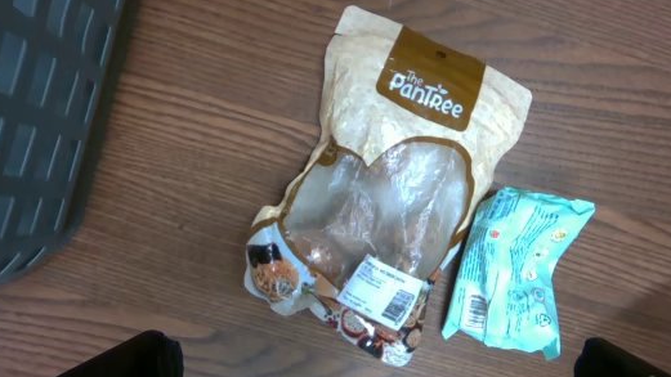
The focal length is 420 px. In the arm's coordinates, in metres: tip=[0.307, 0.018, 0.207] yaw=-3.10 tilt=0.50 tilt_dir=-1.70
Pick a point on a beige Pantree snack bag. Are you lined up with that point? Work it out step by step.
Beige Pantree snack bag: at (352, 247)
Going straight down, the gripper lands at: (347, 269)
Gap right in the picture ≈ 0.004 m
Gap up in the picture ≈ 0.014 m
Picture right, in the arm's axes = (cos(yaw), sin(yaw)) = (cos(-3.10), sin(-3.10)) = (-0.999, -0.042)
Picture up, in the arm's axes = (-sin(yaw), cos(yaw)) = (0.042, -0.999)
Move = gap right · picture right + gap up · picture up = 0.004 · (-0.999, -0.042) + 0.014 · (0.042, -0.999) = (-0.003, -0.014) m
Target = tip + move = (0.307, 0.018) + (-0.003, -0.014) = (0.304, 0.004) m
Distance to move = √((-0.003)² + (-0.014)²) = 0.014 m
Lined up (within 0.02 m)? 0.014 < 0.02, so yes
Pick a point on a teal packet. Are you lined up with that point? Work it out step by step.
Teal packet: at (529, 224)
Going straight down, the gripper lands at: (347, 269)
Gap right in the picture ≈ 0.124 m
Gap up in the picture ≈ 0.030 m
Picture right, in the arm's axes = (cos(yaw), sin(yaw)) = (cos(-3.10), sin(-3.10)) = (-0.999, -0.042)
Picture up, in the arm's axes = (-sin(yaw), cos(yaw)) = (0.042, -0.999)
Move = gap right · picture right + gap up · picture up = 0.124 · (-0.999, -0.042) + 0.030 · (0.042, -0.999) = (-0.123, -0.035) m
Target = tip + move = (0.307, 0.018) + (-0.123, -0.035) = (0.184, -0.017) m
Distance to move = √((-0.123)² + (-0.035)²) = 0.128 m
Lined up (within 0.02 m)? 0.128 ≥ 0.02, so no
